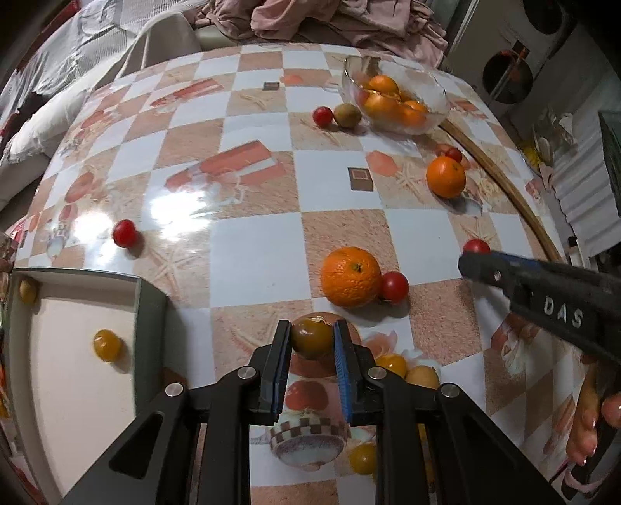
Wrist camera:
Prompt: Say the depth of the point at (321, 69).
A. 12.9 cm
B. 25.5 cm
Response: B. 25.5 cm

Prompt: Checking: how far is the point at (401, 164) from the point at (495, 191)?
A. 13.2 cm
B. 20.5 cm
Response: A. 13.2 cm

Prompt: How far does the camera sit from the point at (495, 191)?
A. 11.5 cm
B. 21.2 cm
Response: B. 21.2 cm

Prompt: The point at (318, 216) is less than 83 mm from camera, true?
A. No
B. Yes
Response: A. No

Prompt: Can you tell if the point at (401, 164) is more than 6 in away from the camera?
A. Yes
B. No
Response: A. Yes

